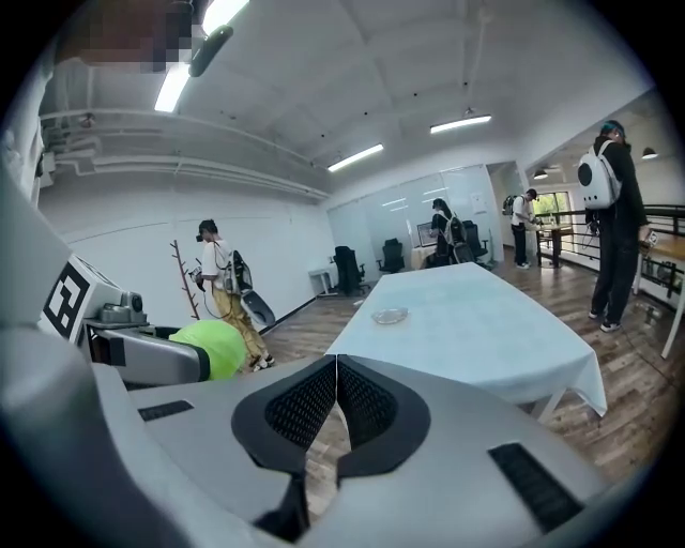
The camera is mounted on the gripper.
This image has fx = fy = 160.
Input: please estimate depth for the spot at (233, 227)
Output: About 96 inches
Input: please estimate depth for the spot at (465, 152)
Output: About 109 inches
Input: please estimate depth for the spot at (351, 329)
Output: About 27 inches
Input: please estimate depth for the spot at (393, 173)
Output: About 142 inches
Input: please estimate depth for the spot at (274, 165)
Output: About 116 inches
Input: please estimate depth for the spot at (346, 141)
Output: About 127 inches
